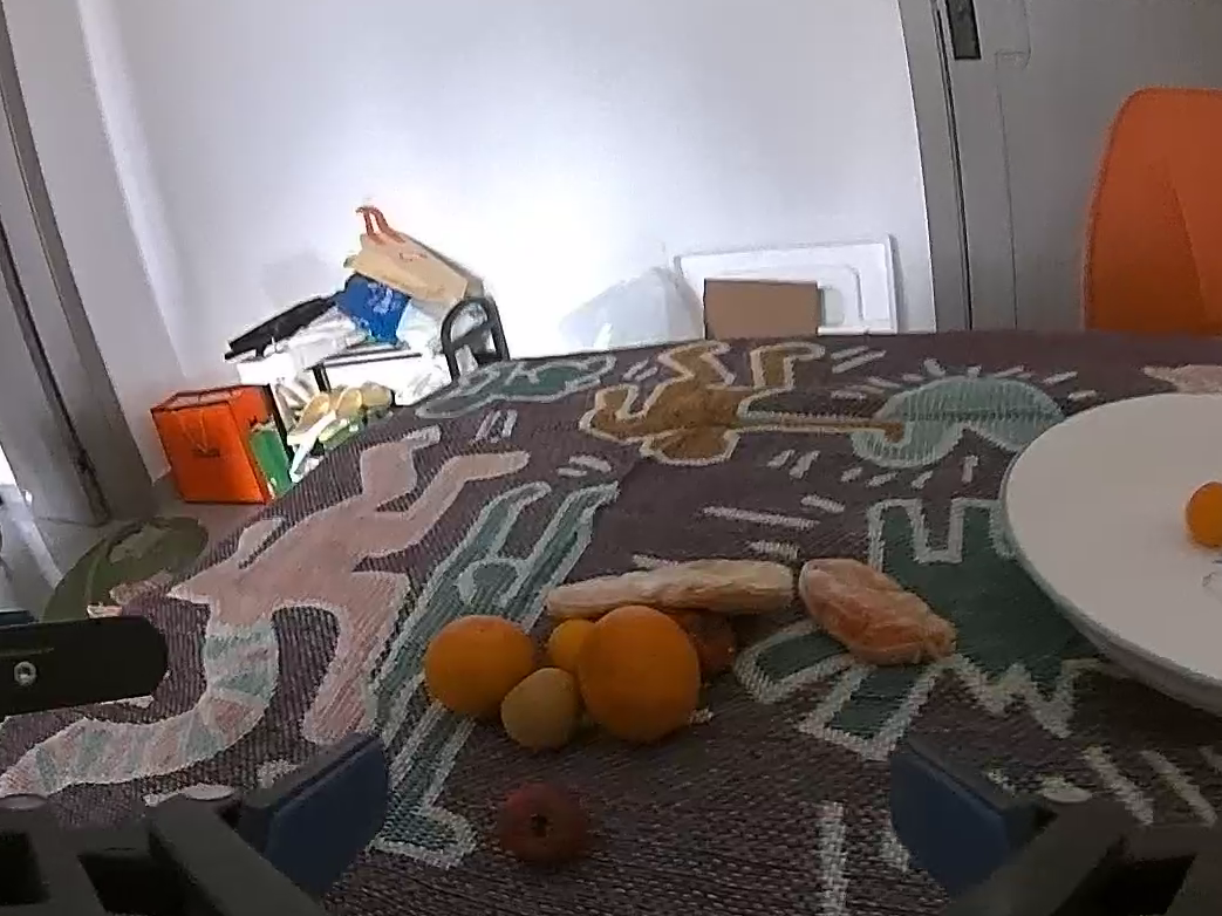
What's the depth of the white plate seen at x=1138, y=665 in this frame in centimetres? No need to be exact. Number only. 22
How wide is the small red fruit seen at x=543, y=824, so I know how far to open the claw in centimetres? No need to be exact. Number only. 3
